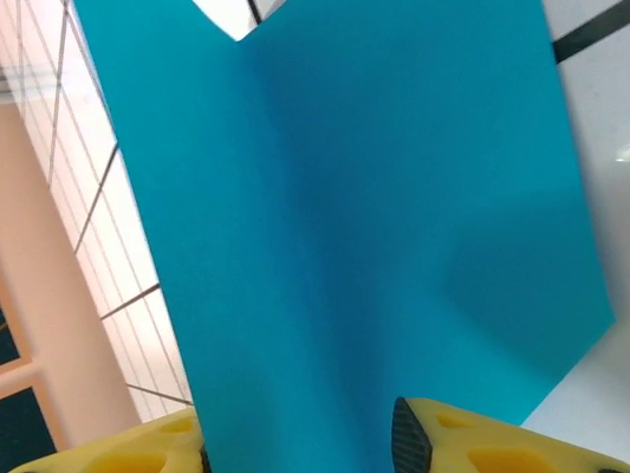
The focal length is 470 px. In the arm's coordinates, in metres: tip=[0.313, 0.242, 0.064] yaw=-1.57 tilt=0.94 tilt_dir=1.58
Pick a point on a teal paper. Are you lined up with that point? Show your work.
Teal paper: pixel (356, 177)
Going straight down, the gripper lands at: (456, 340)
Offset right in the image ≈ -0.037 m
Offset up in the image ≈ 0.032 m
Image right, in the arm's axes = (cos(yaw), sin(yaw)) = (cos(-1.57), sin(-1.57)) = (0.001, -1.000)
Image up, in the arm's axes = (-sin(yaw), cos(yaw)) = (1.000, 0.001)
Move = offset right × image right + offset up × image up = -0.037 × (0.001, -1.000) + 0.032 × (1.000, 0.001) = (0.032, 0.037) m
Goal = tip + move = (0.313, 0.242) + (0.032, 0.037) = (0.345, 0.279) m
Length of the move = √(0.032² + 0.037²) = 0.049 m
Lined up (within 0.02 m)? 0.049 ≥ 0.02, so no
